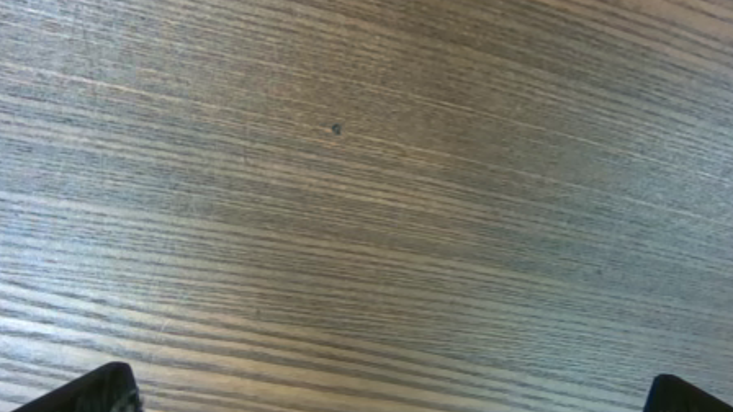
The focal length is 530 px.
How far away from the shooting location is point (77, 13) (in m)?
0.14

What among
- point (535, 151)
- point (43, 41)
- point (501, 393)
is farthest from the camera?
point (501, 393)

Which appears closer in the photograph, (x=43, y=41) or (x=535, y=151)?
(x=43, y=41)

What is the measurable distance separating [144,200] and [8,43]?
5.2cm

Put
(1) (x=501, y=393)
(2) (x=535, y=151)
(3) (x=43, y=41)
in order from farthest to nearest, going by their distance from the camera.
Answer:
(1) (x=501, y=393) > (2) (x=535, y=151) > (3) (x=43, y=41)

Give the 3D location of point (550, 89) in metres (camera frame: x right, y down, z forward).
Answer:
(0.057, -0.036, 0.159)

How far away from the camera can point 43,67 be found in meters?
0.14

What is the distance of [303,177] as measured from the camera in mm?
161

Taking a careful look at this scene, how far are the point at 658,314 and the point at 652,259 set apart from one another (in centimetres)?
2.5

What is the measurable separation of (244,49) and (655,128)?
0.13 m

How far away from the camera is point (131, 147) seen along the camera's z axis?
0.15m

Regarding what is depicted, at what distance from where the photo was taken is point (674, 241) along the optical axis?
183mm

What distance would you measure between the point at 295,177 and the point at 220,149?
0.075 ft

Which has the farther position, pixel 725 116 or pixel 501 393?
pixel 501 393

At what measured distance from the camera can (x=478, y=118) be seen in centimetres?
16.0

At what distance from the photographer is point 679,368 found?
203 millimetres

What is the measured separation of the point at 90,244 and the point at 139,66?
5.5cm

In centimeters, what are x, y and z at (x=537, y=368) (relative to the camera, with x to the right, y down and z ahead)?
(6.4, 6.1, 19.5)

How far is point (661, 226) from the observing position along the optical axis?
0.590 ft

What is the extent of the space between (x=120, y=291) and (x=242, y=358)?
0.04 meters

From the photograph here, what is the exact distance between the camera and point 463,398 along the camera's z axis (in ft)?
0.64

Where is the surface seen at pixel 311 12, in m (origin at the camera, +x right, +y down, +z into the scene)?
(-0.015, -0.053, 0.146)

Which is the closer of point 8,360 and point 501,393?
point 8,360
